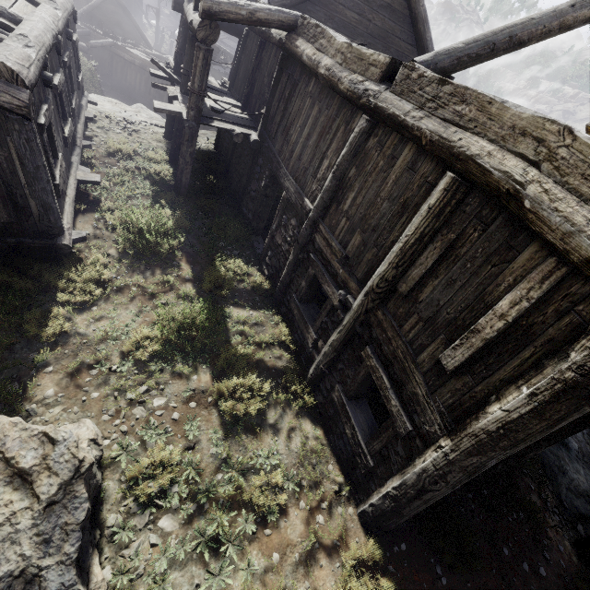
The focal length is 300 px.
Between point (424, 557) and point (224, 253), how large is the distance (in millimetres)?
7917

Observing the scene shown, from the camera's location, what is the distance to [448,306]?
3818 mm

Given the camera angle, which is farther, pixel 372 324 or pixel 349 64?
pixel 349 64

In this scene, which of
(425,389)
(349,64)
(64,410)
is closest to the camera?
(425,389)

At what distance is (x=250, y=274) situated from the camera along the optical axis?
8.46 meters

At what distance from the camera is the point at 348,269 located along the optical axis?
18.4 ft

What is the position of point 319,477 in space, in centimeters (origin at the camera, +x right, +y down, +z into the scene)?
(43, 322, 521)

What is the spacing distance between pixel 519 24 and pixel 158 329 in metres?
8.58

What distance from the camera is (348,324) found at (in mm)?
5312

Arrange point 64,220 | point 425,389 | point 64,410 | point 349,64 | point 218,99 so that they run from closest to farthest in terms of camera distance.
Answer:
1. point 425,389
2. point 64,410
3. point 349,64
4. point 64,220
5. point 218,99

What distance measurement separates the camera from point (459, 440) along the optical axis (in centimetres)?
350

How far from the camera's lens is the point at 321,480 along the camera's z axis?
17.0 ft

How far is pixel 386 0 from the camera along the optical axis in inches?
462

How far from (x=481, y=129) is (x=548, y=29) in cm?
366

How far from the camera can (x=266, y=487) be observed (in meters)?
4.82

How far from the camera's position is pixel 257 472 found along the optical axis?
493 cm

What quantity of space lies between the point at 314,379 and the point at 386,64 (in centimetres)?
584

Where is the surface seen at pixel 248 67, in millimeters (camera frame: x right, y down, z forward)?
(-1706, -8329, 10812)

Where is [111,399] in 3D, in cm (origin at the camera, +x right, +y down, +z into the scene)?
(-307, 175, 493)

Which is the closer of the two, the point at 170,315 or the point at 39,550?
the point at 39,550

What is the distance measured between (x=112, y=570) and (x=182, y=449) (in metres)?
1.51

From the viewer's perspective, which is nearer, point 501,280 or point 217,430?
point 501,280

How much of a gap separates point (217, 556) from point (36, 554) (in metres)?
2.16
